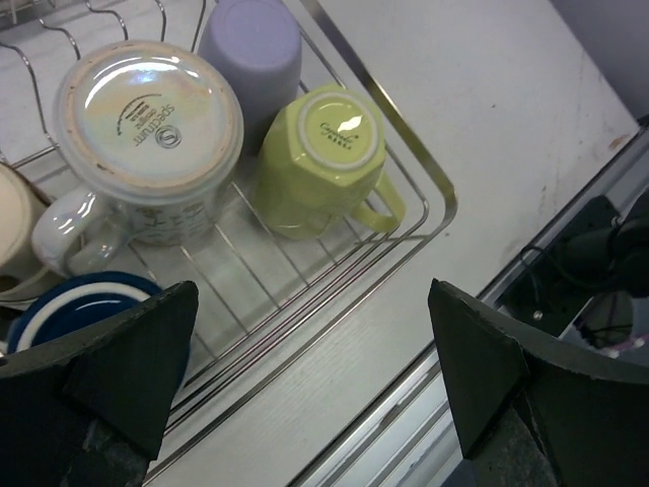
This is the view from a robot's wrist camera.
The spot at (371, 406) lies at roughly 33.9cm from the camera.
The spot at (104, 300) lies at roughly 19.6cm from the camera.
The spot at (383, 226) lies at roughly 32.1cm from the camera.
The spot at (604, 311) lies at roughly 42.1cm from the camera.
